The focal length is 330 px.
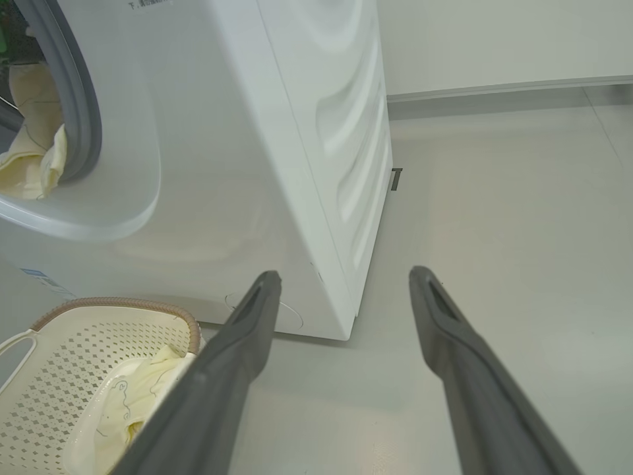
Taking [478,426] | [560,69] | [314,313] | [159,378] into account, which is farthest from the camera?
[560,69]

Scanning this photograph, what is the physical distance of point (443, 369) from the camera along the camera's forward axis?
0.079 m

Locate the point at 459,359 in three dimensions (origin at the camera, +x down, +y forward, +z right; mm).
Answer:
(28, 72, 33)

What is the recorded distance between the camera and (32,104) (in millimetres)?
359

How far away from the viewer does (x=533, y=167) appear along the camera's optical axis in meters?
0.613

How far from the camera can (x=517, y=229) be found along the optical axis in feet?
1.732

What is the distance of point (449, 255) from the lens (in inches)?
20.89

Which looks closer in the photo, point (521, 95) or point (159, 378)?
point (159, 378)

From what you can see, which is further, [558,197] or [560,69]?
[560,69]

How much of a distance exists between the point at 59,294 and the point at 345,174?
609 mm

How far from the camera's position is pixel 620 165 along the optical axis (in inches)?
22.09

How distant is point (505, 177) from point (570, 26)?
1.093 feet

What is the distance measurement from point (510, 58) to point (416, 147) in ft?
0.874

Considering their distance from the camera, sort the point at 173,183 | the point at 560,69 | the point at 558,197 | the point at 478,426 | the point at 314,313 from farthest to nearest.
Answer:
the point at 560,69 → the point at 558,197 → the point at 314,313 → the point at 173,183 → the point at 478,426

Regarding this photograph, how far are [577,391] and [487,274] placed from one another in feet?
0.622

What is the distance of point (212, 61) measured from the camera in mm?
198

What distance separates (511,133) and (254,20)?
2.281 ft

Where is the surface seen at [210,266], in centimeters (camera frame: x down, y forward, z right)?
(3.5, 39.3, -12.1)

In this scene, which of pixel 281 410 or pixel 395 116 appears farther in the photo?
pixel 395 116

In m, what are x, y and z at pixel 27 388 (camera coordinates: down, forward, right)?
(0.205, 0.461, -0.391)

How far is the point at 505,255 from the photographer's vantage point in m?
0.502

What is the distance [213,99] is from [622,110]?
89.8 cm

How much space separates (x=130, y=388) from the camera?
1.547 ft
